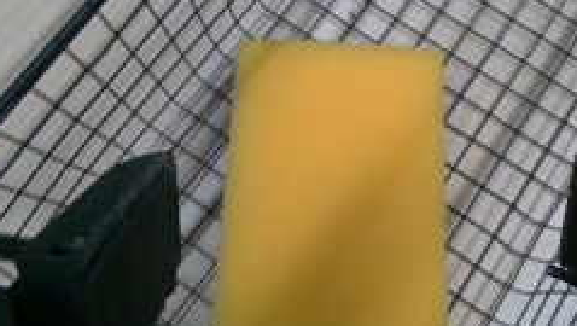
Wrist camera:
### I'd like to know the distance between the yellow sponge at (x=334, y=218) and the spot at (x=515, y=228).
75 millimeters.

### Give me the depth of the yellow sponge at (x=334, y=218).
159 millimeters.

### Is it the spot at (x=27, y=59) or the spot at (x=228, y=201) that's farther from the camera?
The spot at (x=27, y=59).

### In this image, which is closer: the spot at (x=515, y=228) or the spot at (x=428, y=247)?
The spot at (x=428, y=247).

